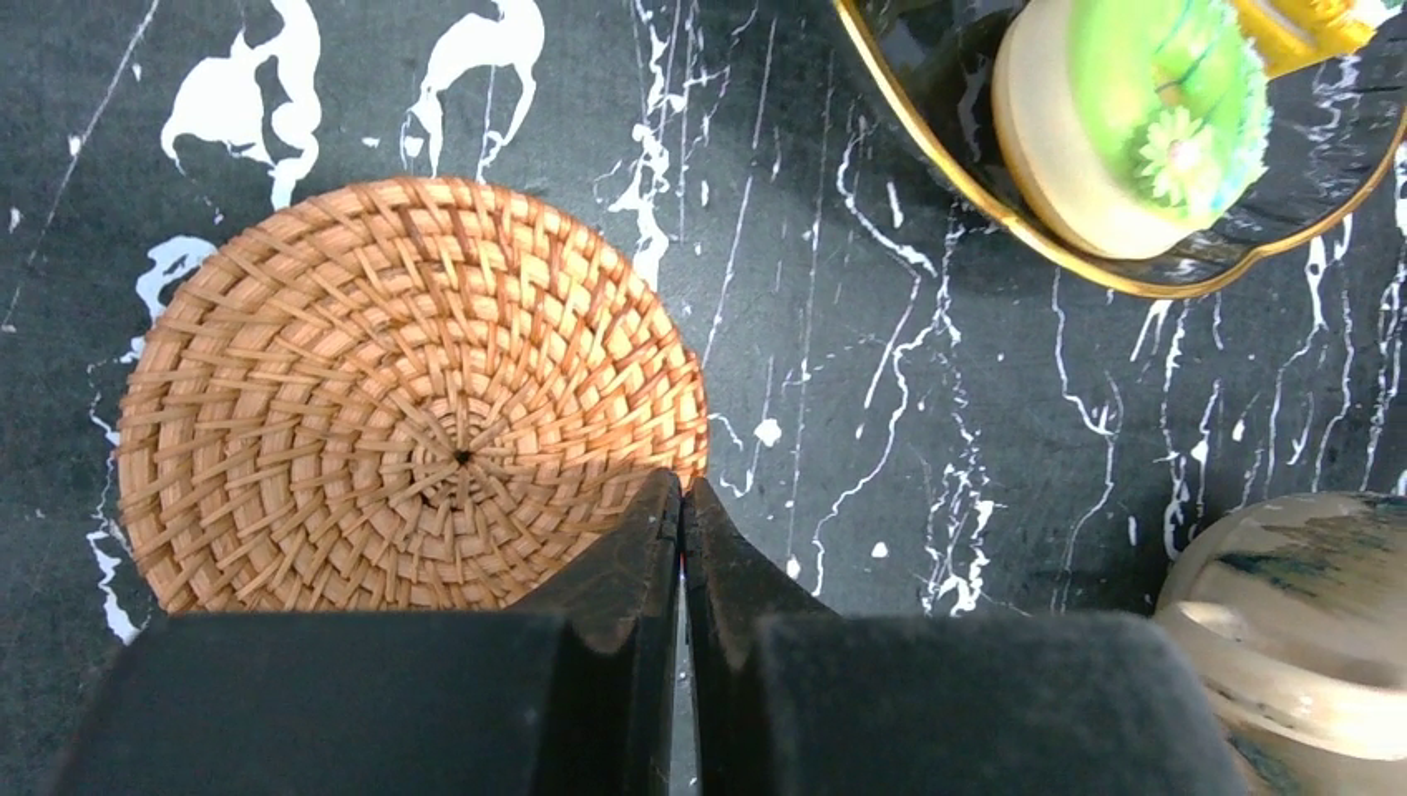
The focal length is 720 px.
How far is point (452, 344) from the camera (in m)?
0.134
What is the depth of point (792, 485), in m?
0.176
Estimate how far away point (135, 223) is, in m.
0.117
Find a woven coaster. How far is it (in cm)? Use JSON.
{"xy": [412, 402], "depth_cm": 13.4}
